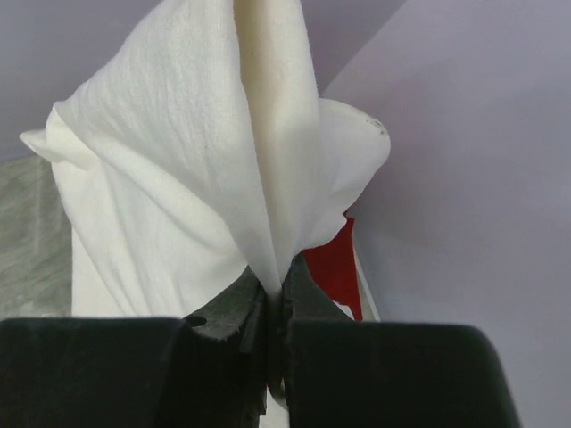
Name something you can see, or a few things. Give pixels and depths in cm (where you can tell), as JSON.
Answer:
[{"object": "red t-shirt", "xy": [335, 267], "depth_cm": 36.6}, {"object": "cream-white t-shirt", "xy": [187, 187]}]

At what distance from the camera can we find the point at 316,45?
0.316 m

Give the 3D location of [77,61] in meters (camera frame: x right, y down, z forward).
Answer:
(-0.137, -0.096, 0.220)

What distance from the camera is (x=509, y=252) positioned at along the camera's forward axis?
0.276m

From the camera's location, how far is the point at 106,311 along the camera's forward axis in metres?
0.262

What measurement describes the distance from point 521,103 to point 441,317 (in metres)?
0.229

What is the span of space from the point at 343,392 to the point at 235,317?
5.0cm

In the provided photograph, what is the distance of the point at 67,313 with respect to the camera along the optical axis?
1.033 feet

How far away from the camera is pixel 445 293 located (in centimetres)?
35.3

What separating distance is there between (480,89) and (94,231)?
0.291 metres

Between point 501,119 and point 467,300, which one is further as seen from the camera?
point 467,300

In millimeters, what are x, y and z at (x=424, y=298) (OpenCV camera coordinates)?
(145, 95, 384)

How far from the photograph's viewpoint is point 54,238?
320mm

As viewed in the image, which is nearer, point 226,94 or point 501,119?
point 226,94

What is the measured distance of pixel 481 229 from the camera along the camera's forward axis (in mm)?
293

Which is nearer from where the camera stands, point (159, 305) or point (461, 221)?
point (159, 305)

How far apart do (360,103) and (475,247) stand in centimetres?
18.7

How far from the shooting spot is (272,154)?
0.116 m
